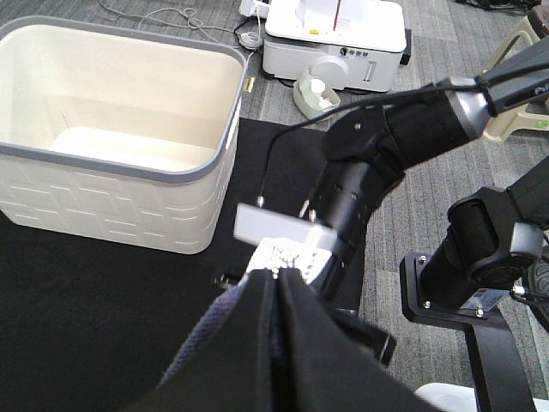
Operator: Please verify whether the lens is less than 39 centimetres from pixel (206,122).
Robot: No.
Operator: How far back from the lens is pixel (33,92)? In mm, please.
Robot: 669
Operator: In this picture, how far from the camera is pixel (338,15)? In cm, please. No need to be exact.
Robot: 190
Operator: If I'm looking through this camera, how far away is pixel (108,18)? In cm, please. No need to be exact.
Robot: 229
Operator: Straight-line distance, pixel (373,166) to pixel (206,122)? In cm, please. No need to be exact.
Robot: 38
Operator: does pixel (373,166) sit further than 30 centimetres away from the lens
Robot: Yes.
